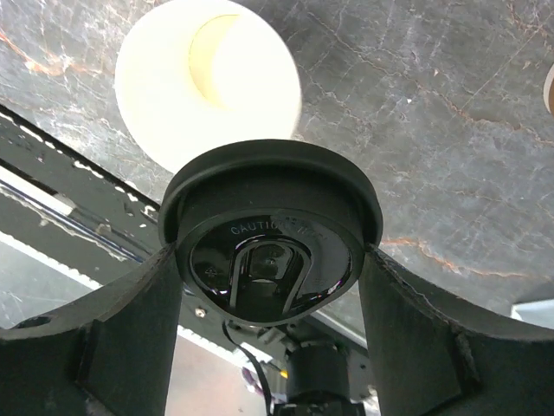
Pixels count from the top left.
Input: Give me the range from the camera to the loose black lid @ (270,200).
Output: 11.8 centimeters.
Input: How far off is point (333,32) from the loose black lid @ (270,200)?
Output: 17.2 centimeters.
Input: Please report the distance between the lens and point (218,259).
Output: 13.4 centimeters.
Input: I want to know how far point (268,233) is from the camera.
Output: 12.8 centimeters.
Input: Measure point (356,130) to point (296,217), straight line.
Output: 17.5 centimeters.
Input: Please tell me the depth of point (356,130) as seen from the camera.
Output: 27.7 centimeters.
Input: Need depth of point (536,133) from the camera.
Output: 27.0 centimeters.
